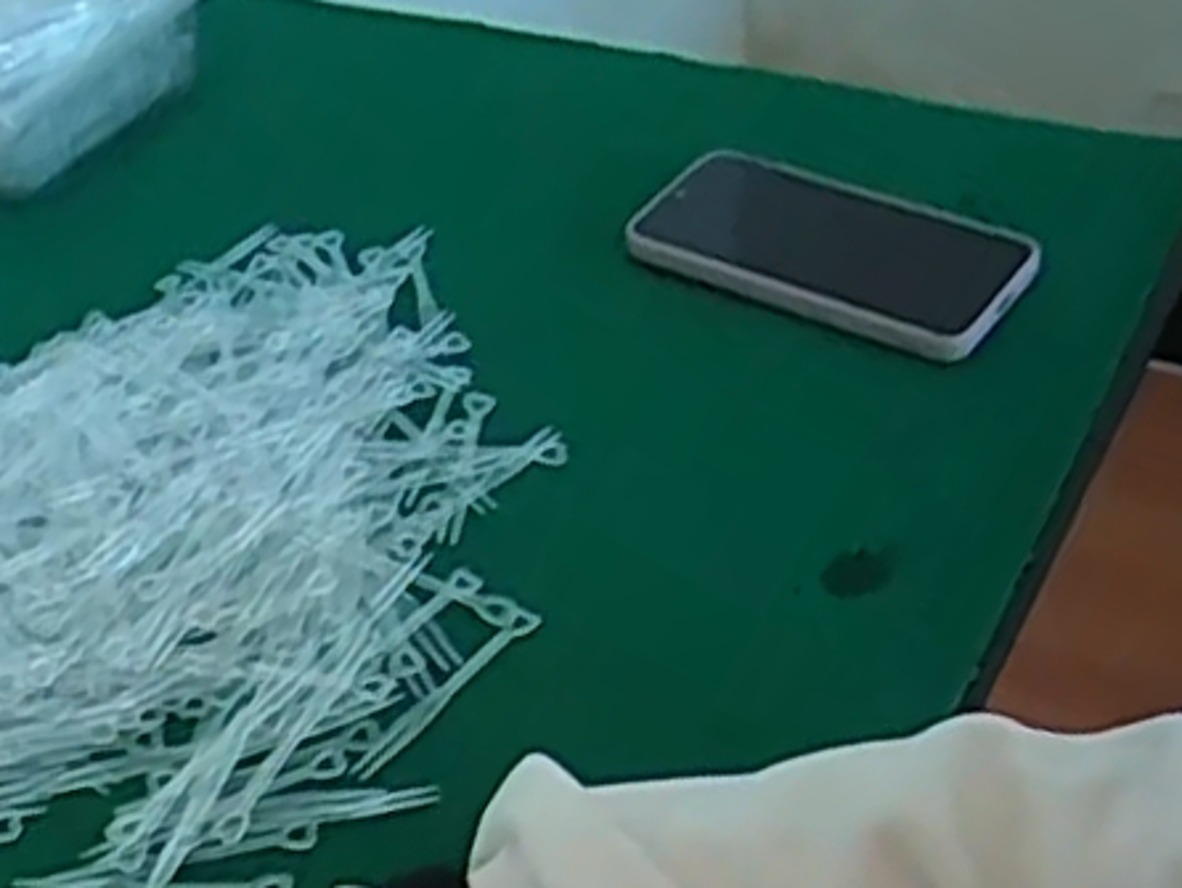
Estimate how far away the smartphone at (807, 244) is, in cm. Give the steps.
Opposite edges: (647, 201), (1012, 308)
Physical size across the line of sight ≈ 15.8 cm
Apparent size = sqrt((1012 - 647)^2 + (308 - 201)^2) = 380 px
Focal length ≈ 1630 px
Distance from the camera = focal length * physical size / apparent size = 1630 * 15.8 / 380 = 67.8 cm
